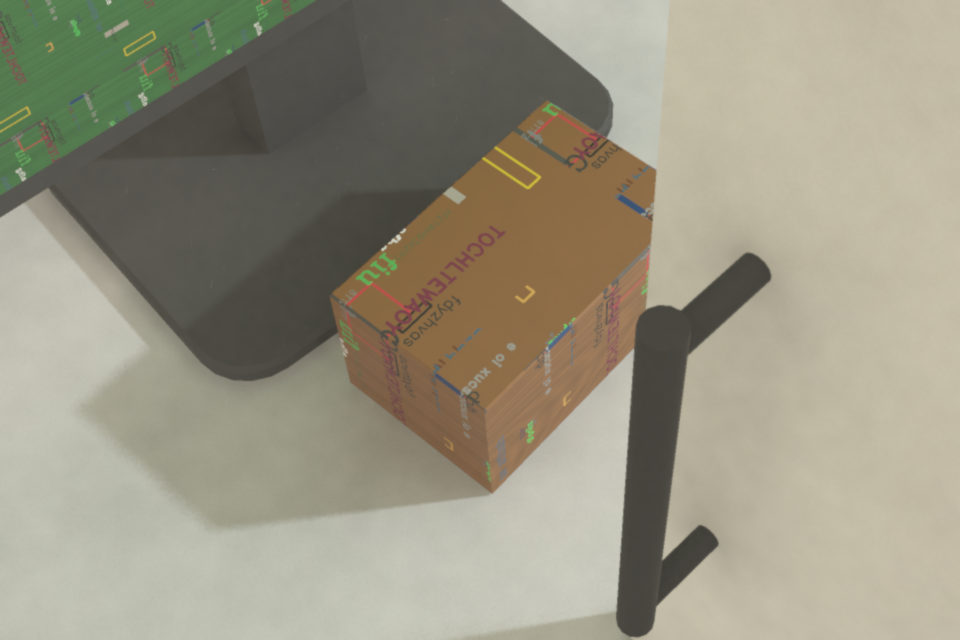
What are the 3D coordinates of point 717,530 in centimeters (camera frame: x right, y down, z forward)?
(6.7, 5.9, 42.4)

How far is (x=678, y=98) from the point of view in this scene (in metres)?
0.301

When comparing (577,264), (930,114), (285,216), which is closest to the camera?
(930,114)

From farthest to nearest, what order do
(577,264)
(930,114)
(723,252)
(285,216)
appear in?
(285,216) → (577,264) → (723,252) → (930,114)

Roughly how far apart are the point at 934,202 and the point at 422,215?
330 millimetres

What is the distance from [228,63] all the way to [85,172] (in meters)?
0.108

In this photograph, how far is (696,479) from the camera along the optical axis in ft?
1.353

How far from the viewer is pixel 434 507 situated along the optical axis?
1.904ft

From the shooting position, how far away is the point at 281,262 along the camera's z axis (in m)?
0.635

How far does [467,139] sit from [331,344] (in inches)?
4.49

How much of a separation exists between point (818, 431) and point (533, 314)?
0.214 metres

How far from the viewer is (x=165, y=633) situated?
558 millimetres

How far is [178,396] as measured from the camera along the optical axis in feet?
2.012

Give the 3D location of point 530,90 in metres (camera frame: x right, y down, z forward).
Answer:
(0.023, -0.103, 0.680)

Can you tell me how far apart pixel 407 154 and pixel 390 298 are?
0.412 feet

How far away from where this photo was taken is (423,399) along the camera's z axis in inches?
22.19

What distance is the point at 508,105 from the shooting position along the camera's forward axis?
0.676 meters

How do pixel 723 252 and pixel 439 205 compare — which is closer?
pixel 723 252

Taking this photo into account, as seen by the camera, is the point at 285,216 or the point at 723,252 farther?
the point at 285,216

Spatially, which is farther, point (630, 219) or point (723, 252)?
point (630, 219)

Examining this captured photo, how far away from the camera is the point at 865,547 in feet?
1.190

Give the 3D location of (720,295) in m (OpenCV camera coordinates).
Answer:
(0.050, -0.005, 0.311)

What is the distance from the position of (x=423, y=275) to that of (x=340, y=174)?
11.6 cm
